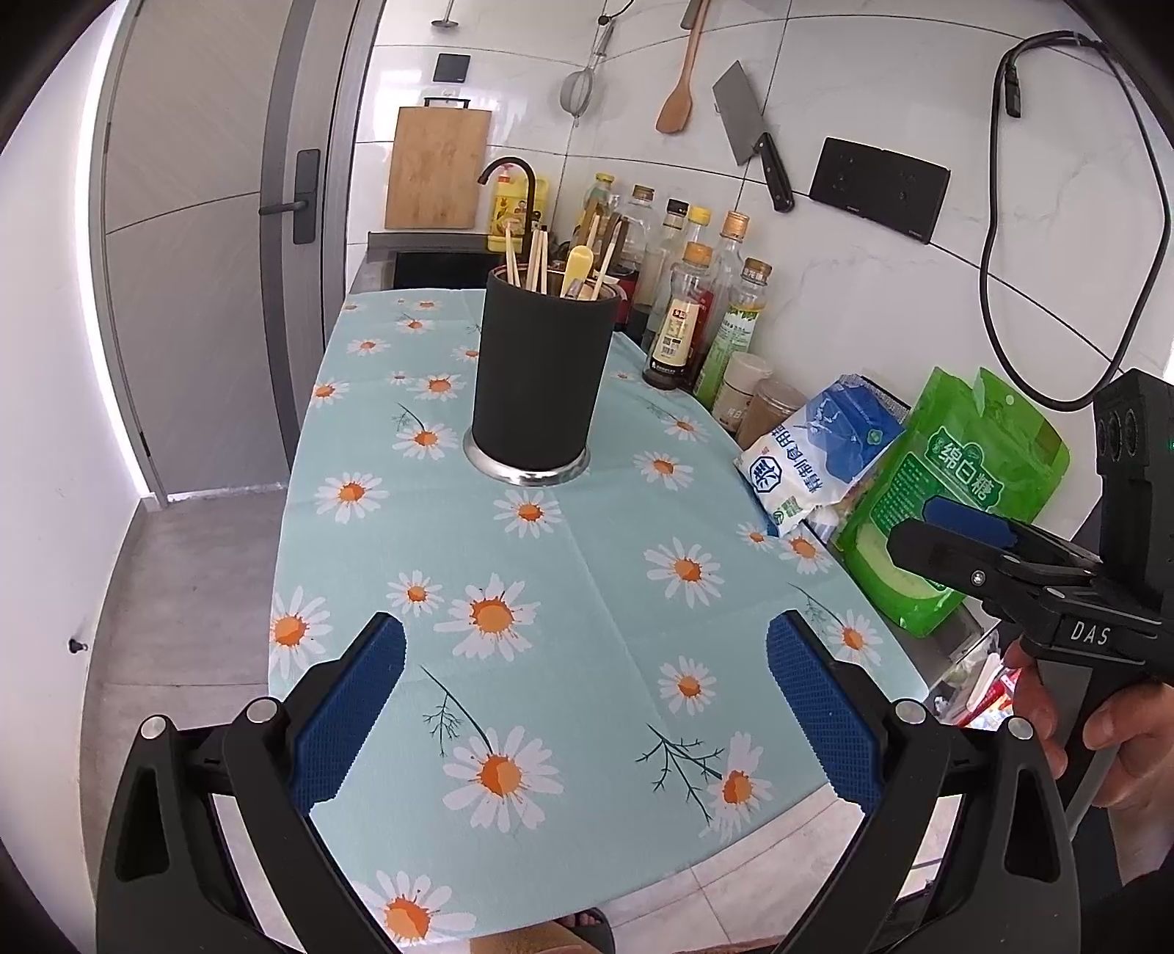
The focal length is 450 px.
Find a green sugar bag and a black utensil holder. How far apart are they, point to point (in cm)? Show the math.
Green sugar bag: at (952, 439), depth ≈ 29.5 cm
Black utensil holder: at (544, 346), depth ≈ 31.9 cm
Offset across the image ≈ 34.8 cm
Depth offset = 31.9 - 29.5 = 2.4 cm
Straight-line distance = √(offset across the image² + depth offset²) = √(34.8² + 2.4²) = 34.9 cm
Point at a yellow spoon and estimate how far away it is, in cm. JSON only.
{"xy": [580, 260], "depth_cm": 28.4}
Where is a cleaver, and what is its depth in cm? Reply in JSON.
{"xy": [739, 127], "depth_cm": 46.9}
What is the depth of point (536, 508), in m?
0.369
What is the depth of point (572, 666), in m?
0.265
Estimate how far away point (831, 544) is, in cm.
41.1
